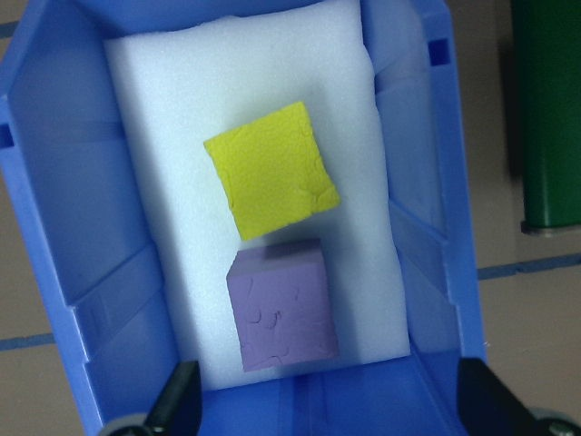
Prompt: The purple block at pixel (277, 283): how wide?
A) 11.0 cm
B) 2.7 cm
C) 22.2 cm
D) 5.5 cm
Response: D

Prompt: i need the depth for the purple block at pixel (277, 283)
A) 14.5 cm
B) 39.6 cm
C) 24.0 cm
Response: C

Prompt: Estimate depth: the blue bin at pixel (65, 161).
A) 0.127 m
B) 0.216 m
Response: B

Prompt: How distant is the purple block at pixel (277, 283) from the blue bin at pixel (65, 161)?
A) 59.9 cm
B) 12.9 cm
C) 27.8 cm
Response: B

